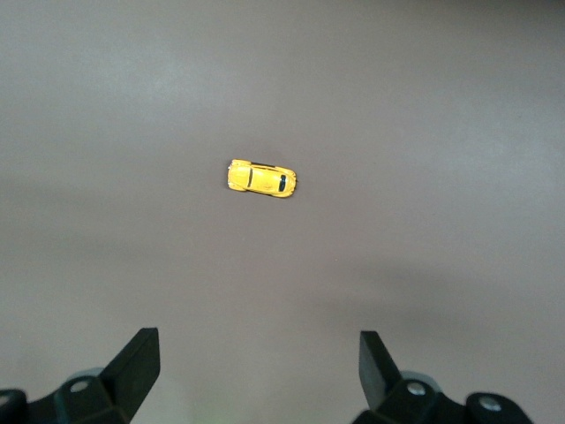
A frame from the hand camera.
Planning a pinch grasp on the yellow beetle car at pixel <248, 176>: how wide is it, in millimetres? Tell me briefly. The yellow beetle car at pixel <248, 176> has a width of 44 millimetres.
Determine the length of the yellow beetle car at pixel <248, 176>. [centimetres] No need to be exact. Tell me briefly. In real life, the yellow beetle car at pixel <248, 176> is about 11 centimetres long.
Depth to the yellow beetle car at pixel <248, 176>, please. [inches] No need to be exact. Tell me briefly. The yellow beetle car at pixel <248, 176> lies at roughly 21 inches from the camera.
